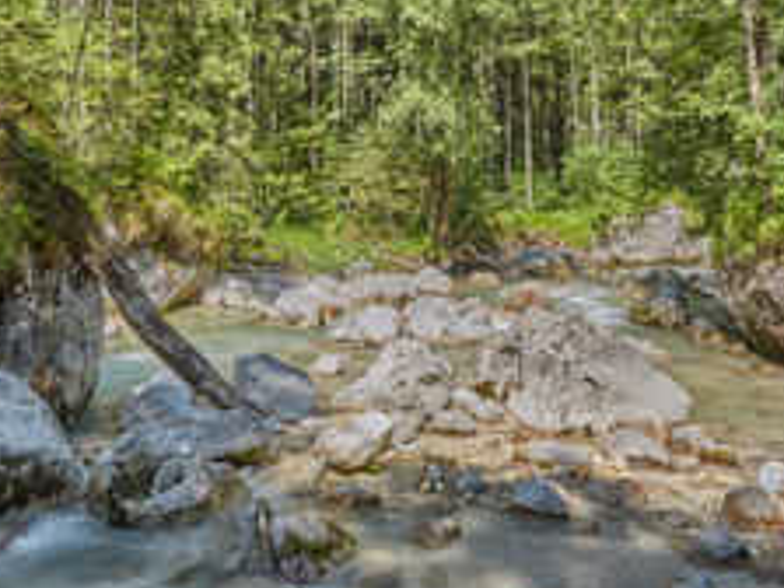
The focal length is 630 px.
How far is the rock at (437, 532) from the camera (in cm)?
442.6
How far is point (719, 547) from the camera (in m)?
4.15
